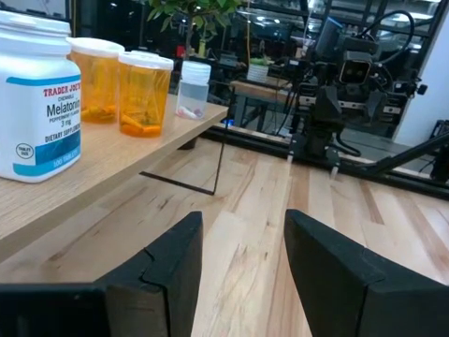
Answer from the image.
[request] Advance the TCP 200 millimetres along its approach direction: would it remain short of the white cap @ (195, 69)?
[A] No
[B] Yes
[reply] [B]
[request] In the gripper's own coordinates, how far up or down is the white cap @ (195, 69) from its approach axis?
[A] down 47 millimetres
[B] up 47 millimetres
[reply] [B]
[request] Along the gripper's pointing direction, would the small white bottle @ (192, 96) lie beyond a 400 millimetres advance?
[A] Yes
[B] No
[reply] [B]
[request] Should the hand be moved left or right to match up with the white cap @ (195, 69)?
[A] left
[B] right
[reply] [A]
